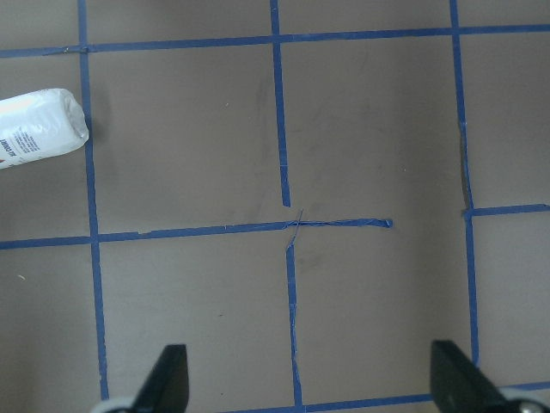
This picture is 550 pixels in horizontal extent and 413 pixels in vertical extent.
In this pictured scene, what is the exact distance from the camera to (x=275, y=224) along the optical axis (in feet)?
1.68

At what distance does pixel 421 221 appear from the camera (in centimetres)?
52.1

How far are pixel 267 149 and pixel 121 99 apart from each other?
0.633 ft

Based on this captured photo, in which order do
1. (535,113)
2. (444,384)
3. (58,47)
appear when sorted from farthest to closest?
(535,113) → (58,47) → (444,384)

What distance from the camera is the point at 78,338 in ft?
1.64

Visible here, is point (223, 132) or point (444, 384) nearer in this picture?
point (444, 384)

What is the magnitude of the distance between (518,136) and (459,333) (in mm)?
272

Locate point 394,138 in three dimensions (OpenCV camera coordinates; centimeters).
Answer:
(15.3, -9.1, 51.8)

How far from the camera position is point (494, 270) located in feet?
1.73

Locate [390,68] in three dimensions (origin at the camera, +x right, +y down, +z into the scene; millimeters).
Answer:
(148, -181, 516)

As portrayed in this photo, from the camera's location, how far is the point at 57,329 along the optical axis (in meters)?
0.50

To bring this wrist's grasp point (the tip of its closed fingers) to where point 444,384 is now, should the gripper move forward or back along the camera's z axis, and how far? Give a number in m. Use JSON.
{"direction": "back", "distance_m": 0.028}

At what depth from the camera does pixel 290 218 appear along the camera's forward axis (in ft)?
1.68

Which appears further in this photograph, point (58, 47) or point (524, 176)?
point (524, 176)

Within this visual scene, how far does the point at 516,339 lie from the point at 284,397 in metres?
0.32

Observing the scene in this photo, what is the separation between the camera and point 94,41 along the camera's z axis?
49.6 centimetres

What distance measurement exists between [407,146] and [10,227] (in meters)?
0.51

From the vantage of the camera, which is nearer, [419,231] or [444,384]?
[444,384]

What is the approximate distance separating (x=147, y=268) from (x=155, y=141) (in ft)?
0.53

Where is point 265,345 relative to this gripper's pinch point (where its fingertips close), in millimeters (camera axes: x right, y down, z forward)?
(-25, 119, 353)

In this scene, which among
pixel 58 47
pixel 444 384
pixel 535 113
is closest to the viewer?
pixel 444 384

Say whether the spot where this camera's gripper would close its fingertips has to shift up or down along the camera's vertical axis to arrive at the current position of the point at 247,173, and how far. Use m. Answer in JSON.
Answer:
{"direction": "up", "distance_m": 0.102}

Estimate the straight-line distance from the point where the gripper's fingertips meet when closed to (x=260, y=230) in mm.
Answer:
353

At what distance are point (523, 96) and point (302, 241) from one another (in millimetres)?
350

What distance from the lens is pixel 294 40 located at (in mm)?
509

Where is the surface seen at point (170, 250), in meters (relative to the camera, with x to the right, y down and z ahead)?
(-0.133, 0.054, 0.505)

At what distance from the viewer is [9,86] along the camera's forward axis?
492 millimetres
